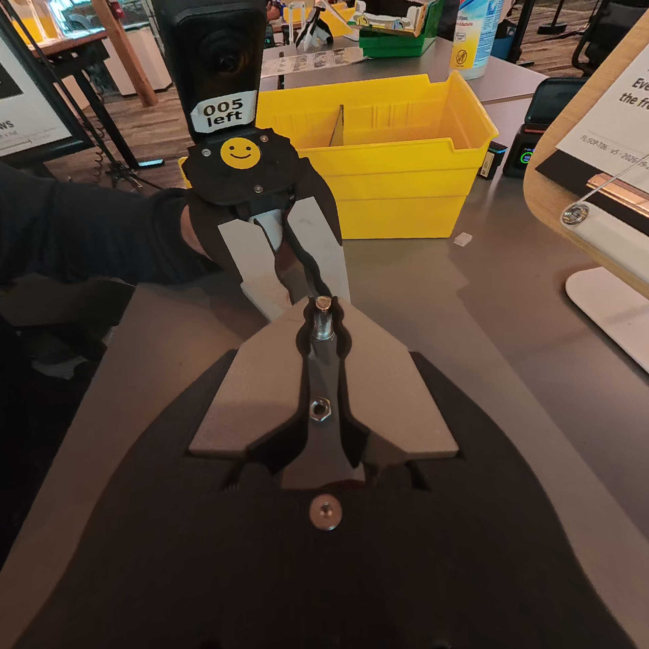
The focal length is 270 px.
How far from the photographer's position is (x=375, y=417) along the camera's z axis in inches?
2.84

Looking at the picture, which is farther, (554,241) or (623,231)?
(554,241)

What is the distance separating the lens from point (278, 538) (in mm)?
46

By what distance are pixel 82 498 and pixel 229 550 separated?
0.698ft

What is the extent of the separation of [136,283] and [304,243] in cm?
26.5

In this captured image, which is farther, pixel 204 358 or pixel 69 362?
pixel 69 362

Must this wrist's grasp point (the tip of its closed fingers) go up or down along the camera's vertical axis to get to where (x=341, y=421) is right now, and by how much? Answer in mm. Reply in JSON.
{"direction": "down", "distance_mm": 42}

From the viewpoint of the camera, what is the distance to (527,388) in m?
0.192

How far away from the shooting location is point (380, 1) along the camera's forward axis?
2.417ft

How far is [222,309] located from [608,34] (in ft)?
9.221

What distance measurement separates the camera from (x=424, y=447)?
6.5 cm

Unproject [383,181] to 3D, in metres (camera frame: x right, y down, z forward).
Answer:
(0.055, -0.134, 0.254)

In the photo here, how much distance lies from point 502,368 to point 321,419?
0.458ft

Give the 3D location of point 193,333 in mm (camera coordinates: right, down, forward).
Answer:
(-124, 9, 257)

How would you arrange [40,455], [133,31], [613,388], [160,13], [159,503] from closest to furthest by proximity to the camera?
[159,503], [160,13], [613,388], [40,455], [133,31]

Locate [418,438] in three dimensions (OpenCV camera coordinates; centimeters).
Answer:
(2.3, 2.8, 6.7)

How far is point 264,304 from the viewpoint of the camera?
0.164 meters

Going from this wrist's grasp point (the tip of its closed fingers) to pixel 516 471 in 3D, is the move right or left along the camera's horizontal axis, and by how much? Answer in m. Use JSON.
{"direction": "right", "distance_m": 0.043}

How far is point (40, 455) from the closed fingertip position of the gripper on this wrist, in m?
0.324

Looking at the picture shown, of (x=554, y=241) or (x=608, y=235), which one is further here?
(x=554, y=241)

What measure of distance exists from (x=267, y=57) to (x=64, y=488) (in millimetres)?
1562

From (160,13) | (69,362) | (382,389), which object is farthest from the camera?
(69,362)

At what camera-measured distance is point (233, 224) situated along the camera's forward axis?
0.561 ft

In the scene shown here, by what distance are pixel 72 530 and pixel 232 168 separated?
0.817ft

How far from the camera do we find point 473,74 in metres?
0.631

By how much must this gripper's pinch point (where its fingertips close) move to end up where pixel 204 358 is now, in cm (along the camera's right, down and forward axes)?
(-10.5, 4.3, 8.6)

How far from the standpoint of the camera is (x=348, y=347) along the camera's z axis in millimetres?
101
